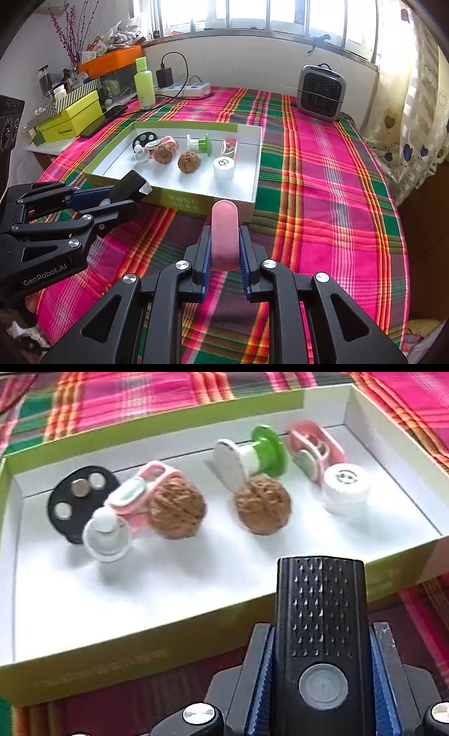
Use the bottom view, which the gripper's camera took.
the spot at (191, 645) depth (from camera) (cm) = 16
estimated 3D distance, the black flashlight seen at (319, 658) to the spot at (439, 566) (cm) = 11
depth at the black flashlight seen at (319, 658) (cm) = 11
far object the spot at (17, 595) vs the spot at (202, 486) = spot at (202, 486)
